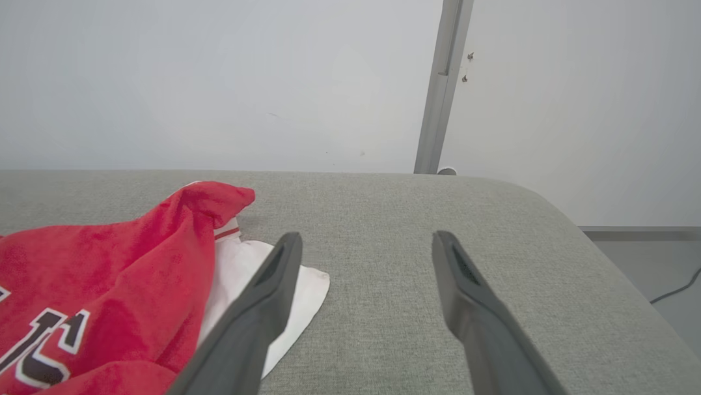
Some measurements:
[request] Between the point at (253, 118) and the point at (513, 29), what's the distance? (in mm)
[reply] Approximately 458 mm
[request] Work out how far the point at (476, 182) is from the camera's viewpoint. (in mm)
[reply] Approximately 429 mm
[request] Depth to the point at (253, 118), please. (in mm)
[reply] Approximately 532 mm
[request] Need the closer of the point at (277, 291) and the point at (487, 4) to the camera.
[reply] The point at (277, 291)
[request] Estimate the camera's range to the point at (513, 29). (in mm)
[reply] Approximately 509 mm
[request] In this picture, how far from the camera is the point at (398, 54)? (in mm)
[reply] Approximately 480 mm
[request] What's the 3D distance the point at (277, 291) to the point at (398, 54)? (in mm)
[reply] Approximately 476 mm
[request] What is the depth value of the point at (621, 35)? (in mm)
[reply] Approximately 521 mm
